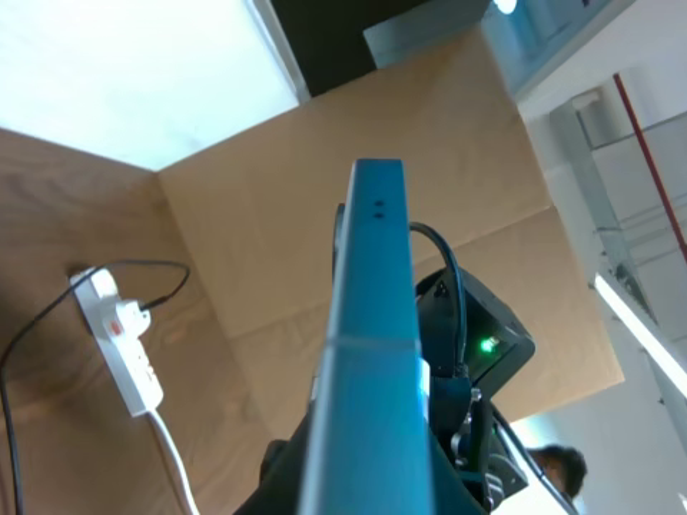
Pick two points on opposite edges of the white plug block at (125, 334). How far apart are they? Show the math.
Actual span ≈ 19.8 cm
Opposite edges: (97, 273), (158, 404)
Apparent span = √((158 - 97)² + (404 - 273)²) = 145 px
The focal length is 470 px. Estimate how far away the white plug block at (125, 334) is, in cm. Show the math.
Distance = focal length × actual span / apparent span = 470 × 19.8 / 145 = 64.2 cm
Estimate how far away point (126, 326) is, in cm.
59.5
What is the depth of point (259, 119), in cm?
99.6
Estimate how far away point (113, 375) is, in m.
0.612
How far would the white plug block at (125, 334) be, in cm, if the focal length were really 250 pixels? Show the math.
Distance = focal length × actual span / apparent span = 250 × 19.8 / 145 = 34.1 cm
